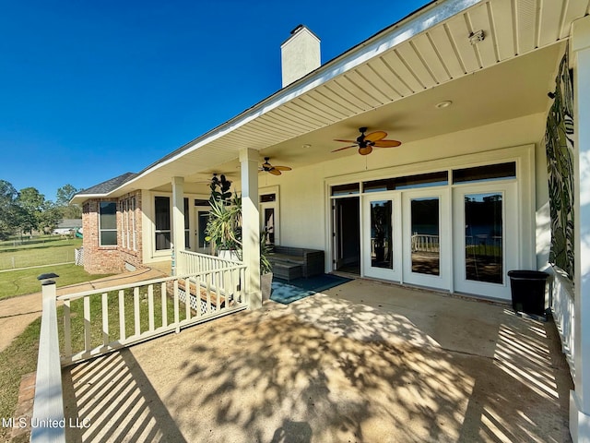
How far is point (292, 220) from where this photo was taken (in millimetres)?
7594

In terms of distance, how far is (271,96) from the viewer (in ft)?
9.32

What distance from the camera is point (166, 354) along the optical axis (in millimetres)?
2811

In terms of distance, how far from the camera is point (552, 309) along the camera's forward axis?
11.9 ft

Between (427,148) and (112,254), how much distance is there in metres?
12.8

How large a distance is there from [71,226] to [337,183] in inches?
2150

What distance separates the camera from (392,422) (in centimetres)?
184

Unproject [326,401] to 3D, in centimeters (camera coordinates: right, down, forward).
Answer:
(26, 146, 204)

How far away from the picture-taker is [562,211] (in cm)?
249

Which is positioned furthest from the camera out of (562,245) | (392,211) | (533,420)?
(392,211)

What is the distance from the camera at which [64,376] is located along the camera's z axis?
240cm

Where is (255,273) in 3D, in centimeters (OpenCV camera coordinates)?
(-68, 90, 435)

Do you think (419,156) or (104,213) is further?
(104,213)

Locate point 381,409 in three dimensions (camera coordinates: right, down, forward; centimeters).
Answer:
(67, 146, 196)

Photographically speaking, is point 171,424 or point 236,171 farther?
point 236,171

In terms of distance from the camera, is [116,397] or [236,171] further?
[236,171]

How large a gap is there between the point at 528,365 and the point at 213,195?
609cm

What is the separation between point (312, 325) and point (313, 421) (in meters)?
1.66

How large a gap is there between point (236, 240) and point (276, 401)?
327cm

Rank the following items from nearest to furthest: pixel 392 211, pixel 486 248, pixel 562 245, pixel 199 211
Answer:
pixel 562 245 < pixel 486 248 < pixel 392 211 < pixel 199 211

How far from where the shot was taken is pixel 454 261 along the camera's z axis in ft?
15.6

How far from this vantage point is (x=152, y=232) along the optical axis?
951 cm

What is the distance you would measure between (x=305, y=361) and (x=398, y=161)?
439 centimetres
